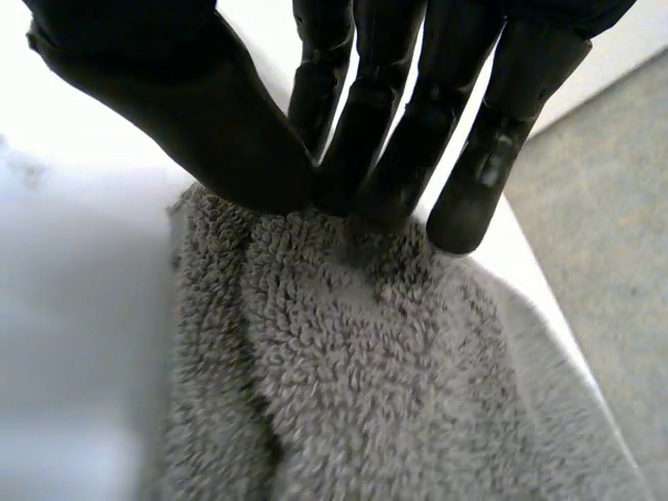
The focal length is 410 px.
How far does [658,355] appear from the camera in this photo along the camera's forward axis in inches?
20.96

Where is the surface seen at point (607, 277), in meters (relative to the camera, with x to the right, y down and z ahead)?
(0.418, 0.045, 0.613)

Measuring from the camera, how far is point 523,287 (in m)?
0.57

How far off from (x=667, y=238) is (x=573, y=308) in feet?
0.52

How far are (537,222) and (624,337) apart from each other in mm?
242

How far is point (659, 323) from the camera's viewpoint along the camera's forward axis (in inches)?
21.45

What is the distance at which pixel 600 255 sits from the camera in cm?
63.3

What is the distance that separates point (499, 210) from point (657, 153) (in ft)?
0.80

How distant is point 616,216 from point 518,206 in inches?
6.62

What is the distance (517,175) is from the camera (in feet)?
2.64

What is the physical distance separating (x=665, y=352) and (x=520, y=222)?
0.30 meters

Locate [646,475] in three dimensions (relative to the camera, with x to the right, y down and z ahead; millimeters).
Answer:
(383, 277, 495)

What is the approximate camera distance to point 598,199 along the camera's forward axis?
0.67 m

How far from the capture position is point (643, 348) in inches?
21.52

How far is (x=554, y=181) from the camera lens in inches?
29.26

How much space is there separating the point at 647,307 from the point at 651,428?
15.7 cm

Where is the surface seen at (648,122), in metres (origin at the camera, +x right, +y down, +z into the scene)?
(0.518, -0.203, 0.663)

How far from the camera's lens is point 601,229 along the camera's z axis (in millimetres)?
647
